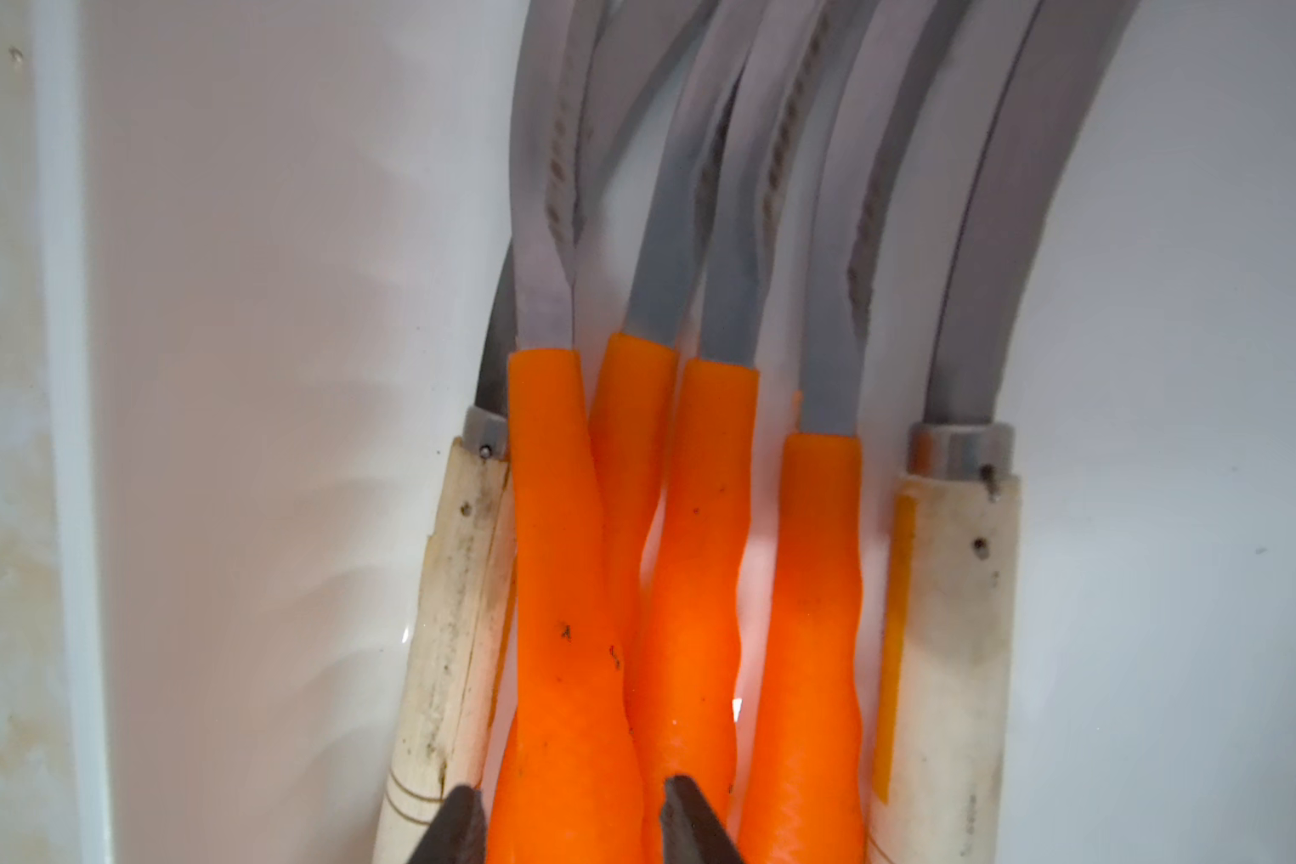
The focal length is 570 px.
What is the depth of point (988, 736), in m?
0.110
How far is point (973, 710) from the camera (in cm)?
10.8
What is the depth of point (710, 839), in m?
0.080
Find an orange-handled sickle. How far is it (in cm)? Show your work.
Location: (800, 819)
Endpoints: (758, 714), (860, 718)
Span in pixels = √((860 − 758)² + (718 − 714)²) = 102 px
Actual span ≈ 2.1 cm
Depth = focal length × actual span / span in pixels = 570 × 2.1 / 102 = 11.7 cm
